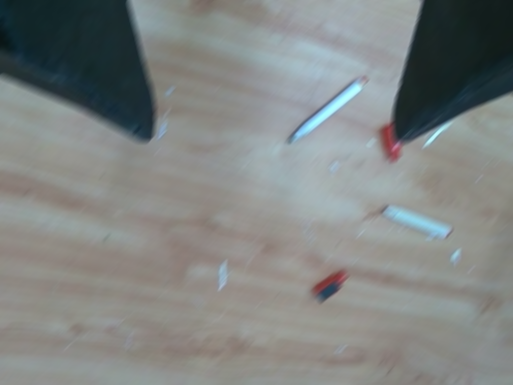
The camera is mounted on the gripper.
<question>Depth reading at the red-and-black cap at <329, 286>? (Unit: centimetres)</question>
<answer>38.8 cm</answer>
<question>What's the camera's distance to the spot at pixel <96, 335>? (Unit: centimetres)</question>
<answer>36.4 cm</answer>
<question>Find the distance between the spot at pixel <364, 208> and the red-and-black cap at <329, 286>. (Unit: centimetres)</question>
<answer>8.4 cm</answer>
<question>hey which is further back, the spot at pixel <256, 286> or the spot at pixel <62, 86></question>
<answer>the spot at pixel <256, 286></answer>
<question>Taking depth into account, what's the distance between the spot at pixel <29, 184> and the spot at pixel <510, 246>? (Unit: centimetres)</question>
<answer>48.6 cm</answer>
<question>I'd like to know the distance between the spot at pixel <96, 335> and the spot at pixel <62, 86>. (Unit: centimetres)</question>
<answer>32.5 cm</answer>
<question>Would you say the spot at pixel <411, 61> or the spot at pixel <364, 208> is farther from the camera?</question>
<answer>the spot at pixel <364, 208></answer>
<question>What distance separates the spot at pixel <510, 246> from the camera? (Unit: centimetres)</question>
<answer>44.0 cm</answer>
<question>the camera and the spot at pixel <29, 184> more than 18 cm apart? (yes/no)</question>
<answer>yes</answer>
